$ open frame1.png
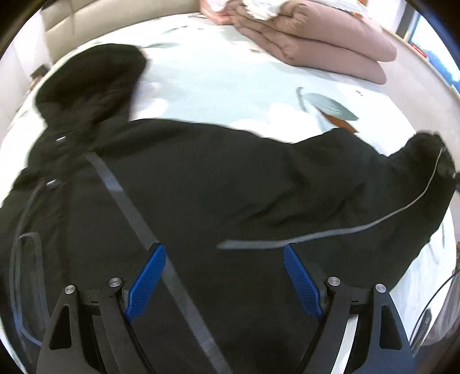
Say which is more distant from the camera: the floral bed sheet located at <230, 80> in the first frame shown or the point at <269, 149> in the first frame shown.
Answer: the floral bed sheet located at <230, 80> in the first frame shown
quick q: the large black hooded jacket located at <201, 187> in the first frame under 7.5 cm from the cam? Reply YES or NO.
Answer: NO
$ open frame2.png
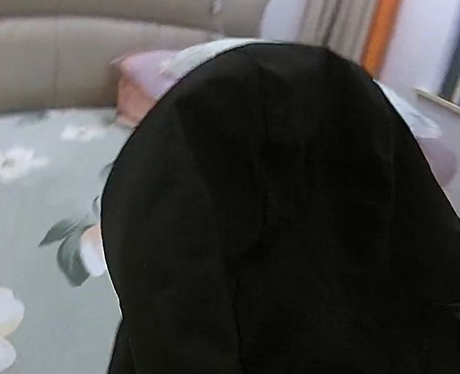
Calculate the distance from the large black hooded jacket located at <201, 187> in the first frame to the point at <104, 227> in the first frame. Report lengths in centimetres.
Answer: 10.7 cm
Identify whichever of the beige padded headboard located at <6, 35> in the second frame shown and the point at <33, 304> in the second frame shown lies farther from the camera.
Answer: the beige padded headboard located at <6, 35> in the second frame shown
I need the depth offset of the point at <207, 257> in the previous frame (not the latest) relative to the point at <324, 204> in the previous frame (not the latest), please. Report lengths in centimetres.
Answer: -2.6 cm
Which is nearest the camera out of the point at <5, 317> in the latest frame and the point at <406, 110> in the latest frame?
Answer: the point at <5, 317> in the latest frame
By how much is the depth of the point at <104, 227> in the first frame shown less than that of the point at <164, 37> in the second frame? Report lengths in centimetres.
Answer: 126.2 cm
